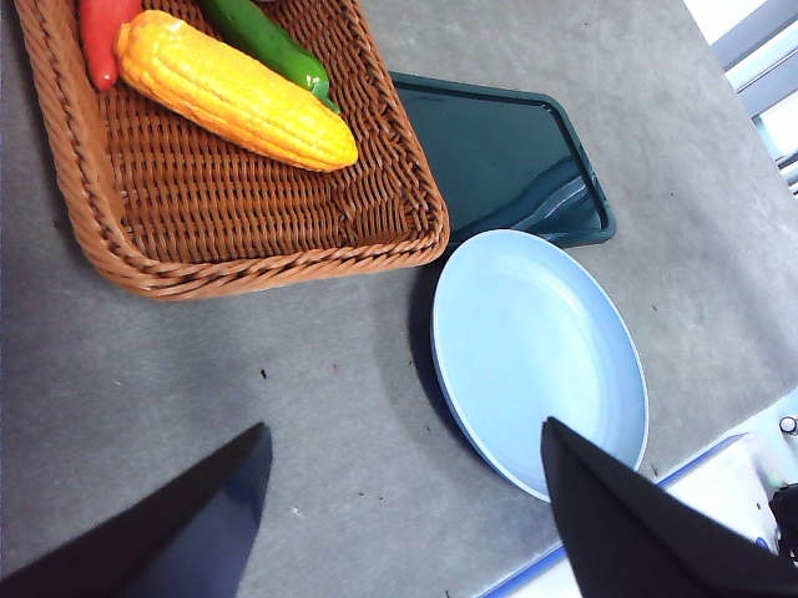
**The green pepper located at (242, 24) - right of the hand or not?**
No

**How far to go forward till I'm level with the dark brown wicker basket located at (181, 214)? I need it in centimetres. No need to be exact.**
20 cm

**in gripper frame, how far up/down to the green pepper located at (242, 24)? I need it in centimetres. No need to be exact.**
11 cm up

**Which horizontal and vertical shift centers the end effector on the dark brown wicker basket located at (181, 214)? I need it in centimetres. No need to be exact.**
12 cm left; 1 cm up

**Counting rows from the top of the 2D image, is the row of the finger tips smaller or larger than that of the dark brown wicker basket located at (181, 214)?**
Larger

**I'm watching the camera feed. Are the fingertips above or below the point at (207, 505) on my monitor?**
Above

